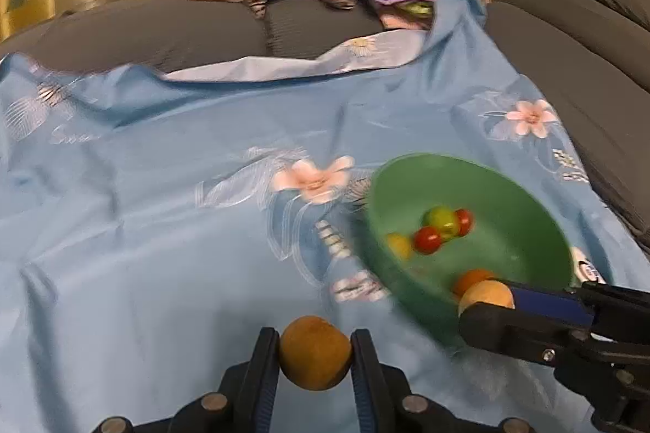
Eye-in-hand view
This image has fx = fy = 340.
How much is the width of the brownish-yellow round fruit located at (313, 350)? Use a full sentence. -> The width across the brownish-yellow round fruit located at (313, 350) works out to 2.5 centimeters.
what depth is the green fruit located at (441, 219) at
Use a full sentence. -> From where the picture was taken, the green fruit located at (441, 219) is about 33.3 centimeters away.
